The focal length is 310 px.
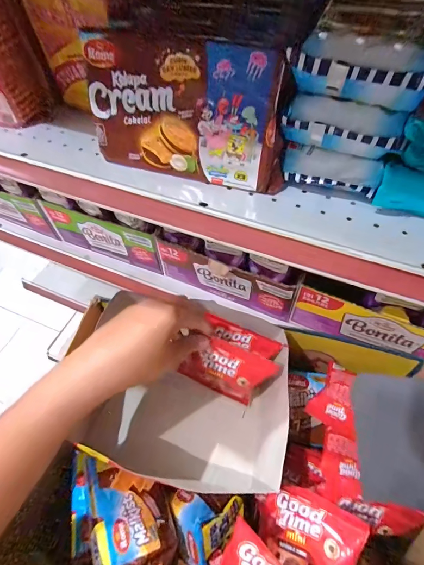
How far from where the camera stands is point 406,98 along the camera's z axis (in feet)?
0.763

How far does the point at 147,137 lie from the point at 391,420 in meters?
0.326

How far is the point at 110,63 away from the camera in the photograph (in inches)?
11.46

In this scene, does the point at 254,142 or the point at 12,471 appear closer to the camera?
the point at 12,471

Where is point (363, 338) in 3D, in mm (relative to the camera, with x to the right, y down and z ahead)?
(195, 72, 399)

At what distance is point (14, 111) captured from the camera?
400 millimetres

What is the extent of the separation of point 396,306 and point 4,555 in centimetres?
46.2

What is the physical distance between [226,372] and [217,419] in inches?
2.79

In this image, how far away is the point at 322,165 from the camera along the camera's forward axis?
301mm

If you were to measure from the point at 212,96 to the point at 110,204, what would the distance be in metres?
0.220

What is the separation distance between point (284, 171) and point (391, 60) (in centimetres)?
11.8

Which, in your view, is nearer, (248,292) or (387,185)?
(387,185)

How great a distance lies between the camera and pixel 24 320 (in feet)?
5.007

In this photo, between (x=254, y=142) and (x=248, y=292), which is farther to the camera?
(x=248, y=292)

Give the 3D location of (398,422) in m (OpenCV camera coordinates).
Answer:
(0.110, 0.083, 0.184)

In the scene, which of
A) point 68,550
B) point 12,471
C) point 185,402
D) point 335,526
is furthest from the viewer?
point 185,402

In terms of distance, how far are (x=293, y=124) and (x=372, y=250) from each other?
0.437 feet

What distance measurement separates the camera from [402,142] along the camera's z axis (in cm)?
25.3

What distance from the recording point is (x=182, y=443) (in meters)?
0.350

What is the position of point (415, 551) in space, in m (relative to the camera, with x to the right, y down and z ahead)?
(0.192, 0.255, 0.294)

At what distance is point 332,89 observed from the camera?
0.247 m

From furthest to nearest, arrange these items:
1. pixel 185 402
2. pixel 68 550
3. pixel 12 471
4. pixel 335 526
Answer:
pixel 185 402, pixel 68 550, pixel 335 526, pixel 12 471

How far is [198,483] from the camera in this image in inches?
12.64
